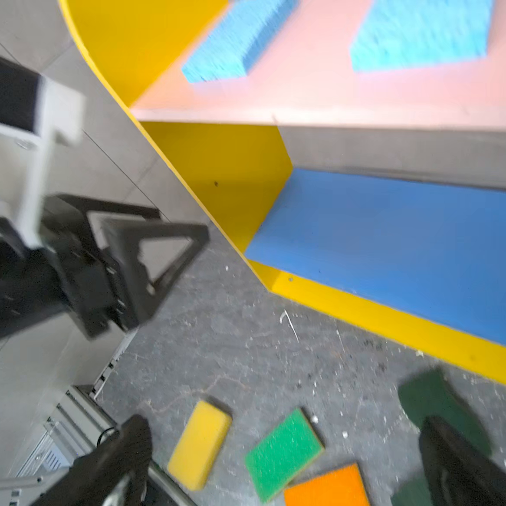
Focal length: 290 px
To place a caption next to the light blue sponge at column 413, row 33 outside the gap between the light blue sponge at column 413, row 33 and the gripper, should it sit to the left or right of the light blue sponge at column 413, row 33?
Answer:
Right.
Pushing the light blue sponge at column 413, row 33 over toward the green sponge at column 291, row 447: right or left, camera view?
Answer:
Left.
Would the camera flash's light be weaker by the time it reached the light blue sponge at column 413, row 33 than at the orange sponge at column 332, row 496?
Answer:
No.
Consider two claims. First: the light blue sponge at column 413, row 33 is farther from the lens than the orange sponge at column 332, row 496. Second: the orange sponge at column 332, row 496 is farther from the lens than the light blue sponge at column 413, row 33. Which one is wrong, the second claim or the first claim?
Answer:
The first claim.
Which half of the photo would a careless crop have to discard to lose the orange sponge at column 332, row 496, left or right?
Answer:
Right.
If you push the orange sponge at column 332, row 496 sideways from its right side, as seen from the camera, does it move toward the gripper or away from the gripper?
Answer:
Toward the gripper.
